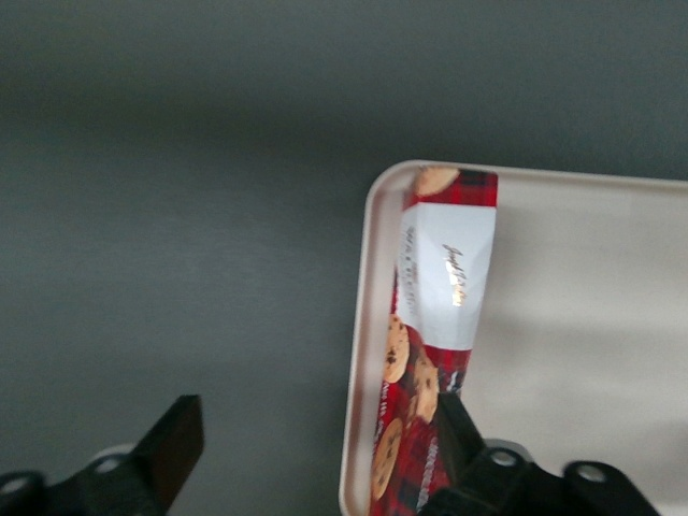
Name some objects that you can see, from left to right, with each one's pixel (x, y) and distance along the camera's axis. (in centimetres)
1. red cookie package: [448, 220], 20.6 cm
2. white plastic tray: [581, 350], 28.3 cm

